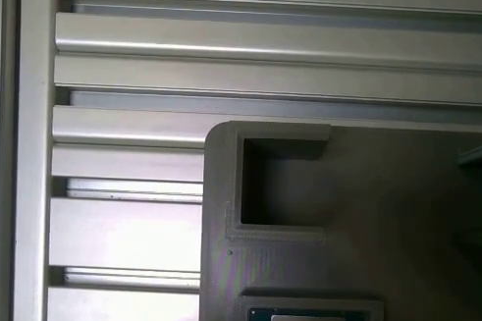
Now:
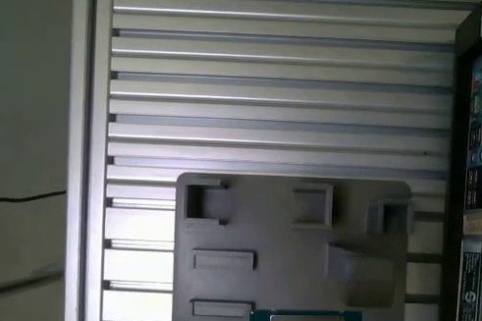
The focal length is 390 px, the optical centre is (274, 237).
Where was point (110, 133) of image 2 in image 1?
[61, 39]
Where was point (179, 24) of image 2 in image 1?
out of view
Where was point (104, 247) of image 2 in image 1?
[50, 284]
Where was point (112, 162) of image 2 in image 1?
[66, 101]
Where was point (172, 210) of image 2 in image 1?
[195, 204]
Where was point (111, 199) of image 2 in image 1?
[64, 181]
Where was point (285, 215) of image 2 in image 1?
[442, 214]
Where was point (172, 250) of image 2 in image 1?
[195, 290]
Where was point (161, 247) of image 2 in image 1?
[171, 284]
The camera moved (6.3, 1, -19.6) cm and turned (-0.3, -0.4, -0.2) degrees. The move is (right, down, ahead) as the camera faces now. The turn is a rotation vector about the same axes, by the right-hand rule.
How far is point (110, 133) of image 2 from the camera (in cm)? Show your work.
Match in image 1: (61, 39)
Lens distortion: small
Corrected for the turn = (61, 39) rotated by (0.3, 0.4, 0.2) degrees = (65, 36)
Disparity in y = 36 − 133 = -97 px
Pixels from centre = 36 − 237 = -201 px
Depth = (focal length × move down − pixels from centre × move ahead) ÷ disparity = (390 × 1 − (-201) × (-19.6)) ÷ (-97) = (390 − 3939.6) ÷ (-97) = -3549.6 ÷ (-97) = 36.6 cm
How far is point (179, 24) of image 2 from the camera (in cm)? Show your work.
Match in image 1: out of view, so can't triangulate
Estimated depth ≈ 36.0 cm
